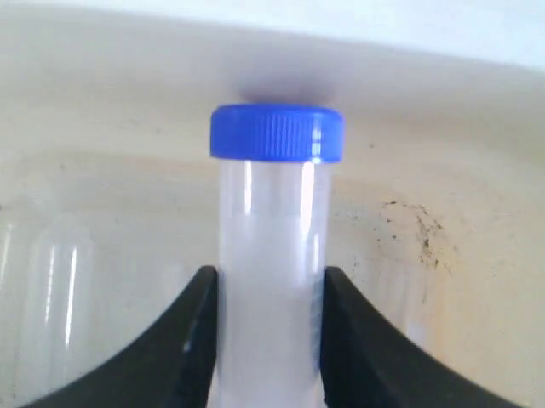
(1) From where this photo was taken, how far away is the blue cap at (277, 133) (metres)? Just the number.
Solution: 0.089
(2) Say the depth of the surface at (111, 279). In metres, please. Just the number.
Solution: 0.222
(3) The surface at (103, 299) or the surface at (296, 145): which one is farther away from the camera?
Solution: surface at (103, 299)
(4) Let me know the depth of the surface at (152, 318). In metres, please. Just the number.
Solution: 0.220
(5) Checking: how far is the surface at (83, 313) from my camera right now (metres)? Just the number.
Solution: 0.220
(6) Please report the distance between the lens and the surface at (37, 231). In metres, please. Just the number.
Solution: 0.223
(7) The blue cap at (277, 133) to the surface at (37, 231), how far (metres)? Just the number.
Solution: 0.186
